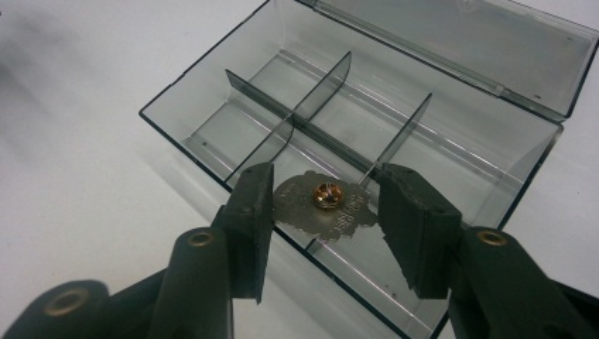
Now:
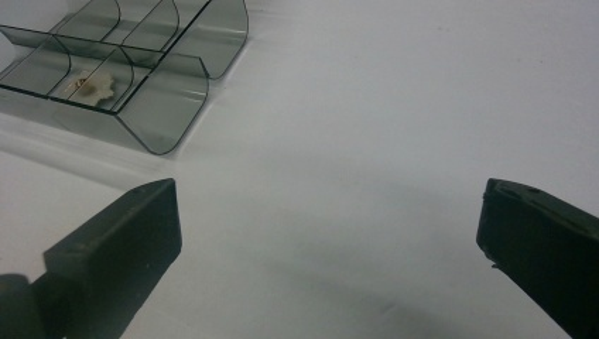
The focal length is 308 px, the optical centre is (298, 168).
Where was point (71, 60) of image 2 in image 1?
[293, 132]
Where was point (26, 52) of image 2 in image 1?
[237, 95]
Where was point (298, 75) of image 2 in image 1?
[575, 267]
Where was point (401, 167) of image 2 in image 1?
out of view
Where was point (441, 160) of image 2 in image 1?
out of view
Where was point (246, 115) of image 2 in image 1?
hidden
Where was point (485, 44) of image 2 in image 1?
out of view
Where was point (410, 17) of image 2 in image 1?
out of view
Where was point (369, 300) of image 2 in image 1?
out of view
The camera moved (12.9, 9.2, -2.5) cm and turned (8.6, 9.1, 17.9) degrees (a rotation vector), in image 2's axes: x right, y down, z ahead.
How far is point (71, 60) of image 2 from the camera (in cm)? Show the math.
Same point in image 1: (293, 132)
Lens distortion: small
Without the rotation = (293, 132) rotated by (-8.6, -9.1, -17.9) degrees = (241, 189)
Disparity in x = 241 - 71 = 170 px
Pixels from centre = 241 - 298 = -57 px
Depth = (focal length * move right - pixels from centre * move ahead) / disparity = (308 * 12.9 - (-57) * (-2.5)) / 170 = (3973.2 - 142.5) / 170 = 3830.7 / 170 = 22.5 cm
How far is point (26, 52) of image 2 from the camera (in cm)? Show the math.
Same point in image 1: (237, 95)
Lens distortion: small
Without the rotation = (237, 95) rotated by (-8.6, -9.1, -17.9) degrees = (173, 170)
Disparity in x = 173 - 26 = 147 px
Pixels from centre = 173 - 298 = -125 px
Depth = (focal length * move right - pixels from centre * move ahead) / disparity = (308 * 12.9 - (-125) * (-2.5)) / 147 = (3973.2 - 312.5) / 147 = 3660.7 / 147 = 24.9 cm
